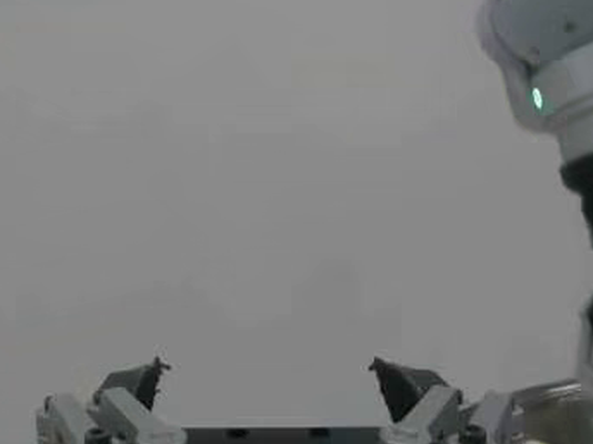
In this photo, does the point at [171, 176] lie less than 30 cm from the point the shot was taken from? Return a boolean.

False

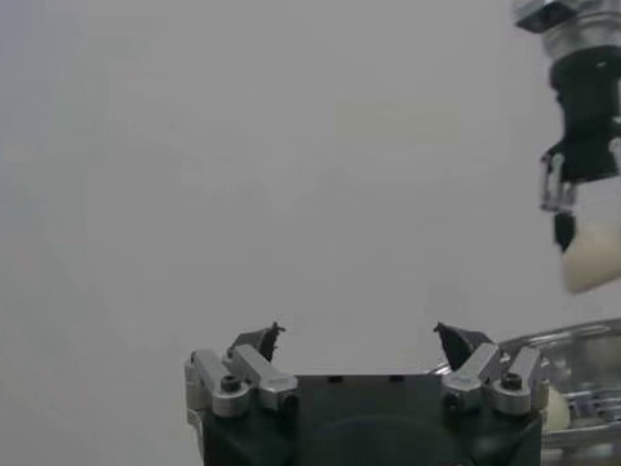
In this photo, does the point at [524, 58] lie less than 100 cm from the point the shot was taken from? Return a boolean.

True

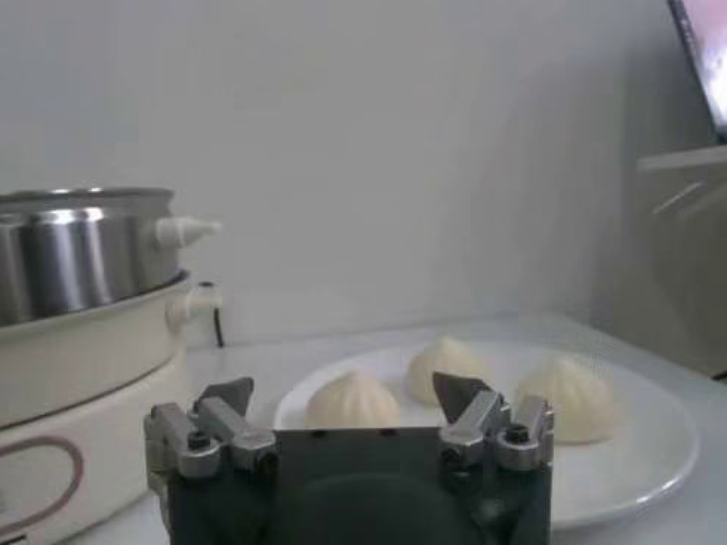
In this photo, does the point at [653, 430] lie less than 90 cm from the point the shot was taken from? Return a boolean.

True

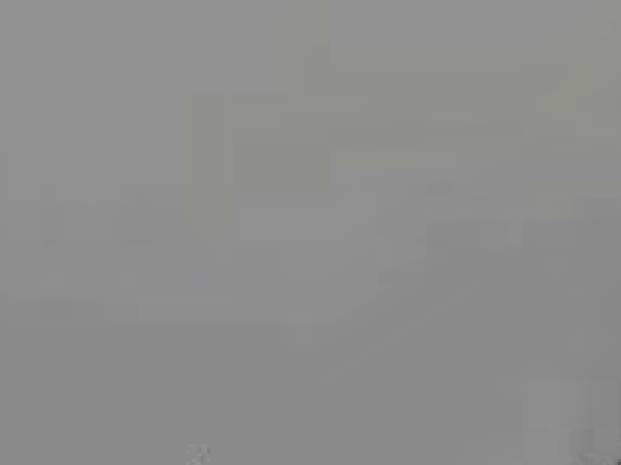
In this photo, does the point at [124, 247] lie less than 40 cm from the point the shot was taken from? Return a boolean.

False

